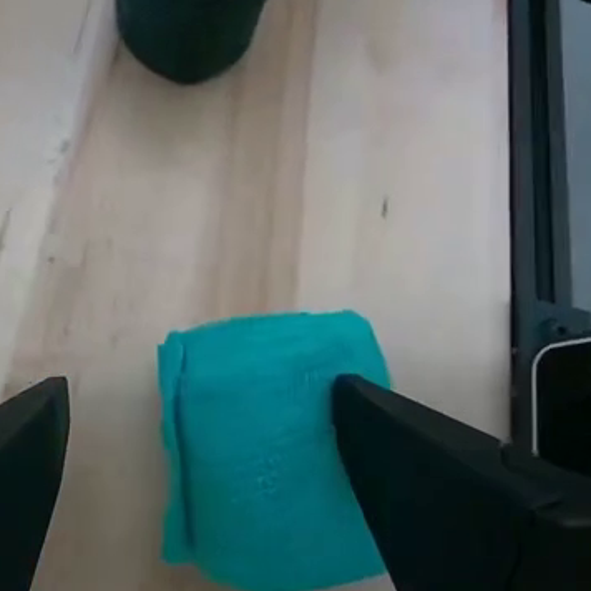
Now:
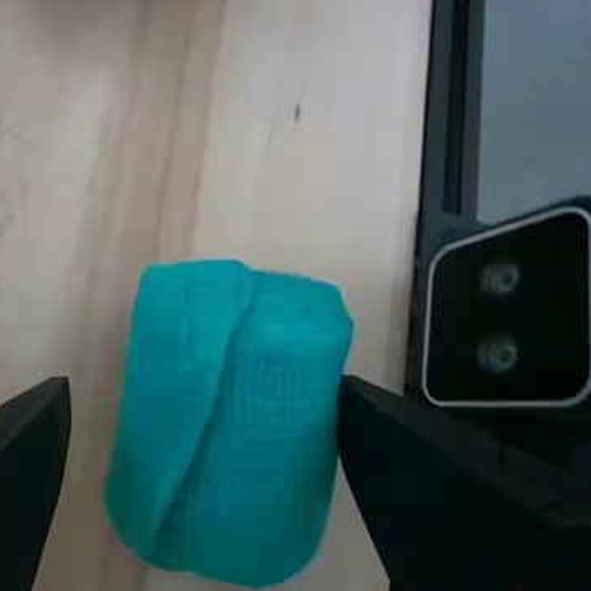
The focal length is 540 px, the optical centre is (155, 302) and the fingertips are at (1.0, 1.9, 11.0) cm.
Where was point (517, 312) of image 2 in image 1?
out of view
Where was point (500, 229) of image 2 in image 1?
out of view
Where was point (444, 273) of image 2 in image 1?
[548, 371]
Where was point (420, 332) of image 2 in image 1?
[527, 424]
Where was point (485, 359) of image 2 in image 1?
out of view
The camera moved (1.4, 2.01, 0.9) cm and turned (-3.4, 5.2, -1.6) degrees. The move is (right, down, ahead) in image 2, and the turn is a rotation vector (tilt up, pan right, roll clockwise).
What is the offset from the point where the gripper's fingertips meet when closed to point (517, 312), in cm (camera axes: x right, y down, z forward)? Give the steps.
Same point in image 1: out of view, so can't triangulate
Estimated depth ≈ 11.9 cm
Right of the camera = (x - centre x) · depth / focal length = (517 - 155) · 11.9 / 540 = 8.0 cm
Down from the camera = (y - centre y) · depth / focal length = (312 - 302) · 11.9 / 540 = 0.2 cm
Offset = (right, down, depth) - fingertips = (8.0, 0.2, 11.9) - (1.0, 1.9, 11.0) = (7.0, -1.7, 0.9) cm
Between the fingers? no
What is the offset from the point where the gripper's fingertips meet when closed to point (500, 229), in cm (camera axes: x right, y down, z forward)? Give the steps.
Same point in image 1: out of view, so can't triangulate
Estimated depth ≈ 12.8 cm
Right of the camera = (x - centre x) · depth / focal length = (500 - 155) · 12.8 / 540 = 8.2 cm
Down from the camera = (y - centre y) · depth / focal length = (229 - 302) · 12.8 / 540 = -1.7 cm
Offset = (right, down, depth) - fingertips = (8.2, -1.7, 12.8) - (1.0, 1.9, 11.0) = (7.2, -3.6, 1.8) cm
Between the fingers? no
